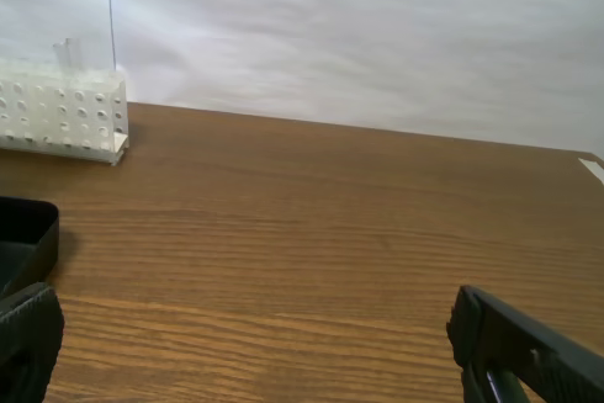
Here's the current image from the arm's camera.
**Question:** Report the distance the rack at pixel x=46, y=110 lies ahead of the fingertips along the gripper's heading. Measure in cm.
**Answer:** 34.4 cm

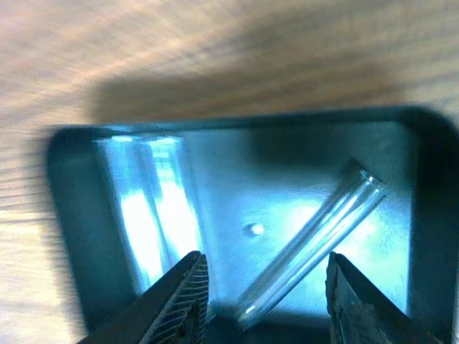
**Question:** Report the distance the slanted tube at pixel x=316, y=237 lies ahead of the fingertips along the gripper's heading. Measure in cm.
**Answer:** 5.9 cm

